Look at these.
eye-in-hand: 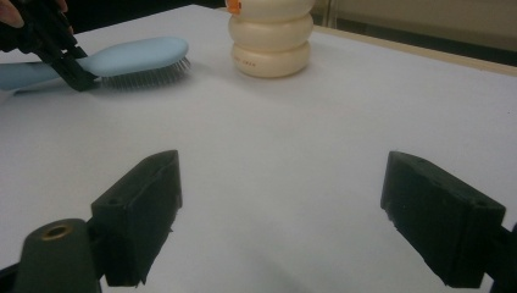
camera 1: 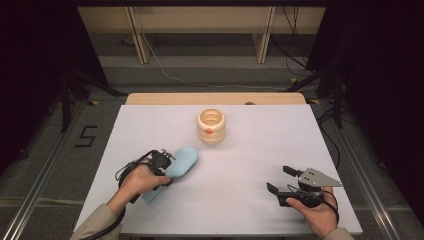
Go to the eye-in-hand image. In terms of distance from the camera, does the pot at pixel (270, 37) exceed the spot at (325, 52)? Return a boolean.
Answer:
False
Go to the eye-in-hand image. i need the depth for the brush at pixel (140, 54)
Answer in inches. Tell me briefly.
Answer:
Around 12.0 inches.
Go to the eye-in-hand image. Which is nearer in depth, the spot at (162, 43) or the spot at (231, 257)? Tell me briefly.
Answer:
It's the spot at (231, 257).
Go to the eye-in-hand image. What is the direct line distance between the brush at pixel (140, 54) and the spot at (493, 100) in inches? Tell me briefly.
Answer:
They're about 15.5 inches apart.
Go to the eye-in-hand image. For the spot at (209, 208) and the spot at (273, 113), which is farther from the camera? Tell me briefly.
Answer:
Farther: the spot at (273, 113)
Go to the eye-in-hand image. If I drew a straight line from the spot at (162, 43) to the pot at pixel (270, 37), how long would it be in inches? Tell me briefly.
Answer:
~5.2 inches
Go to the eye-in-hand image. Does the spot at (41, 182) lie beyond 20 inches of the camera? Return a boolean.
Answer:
False
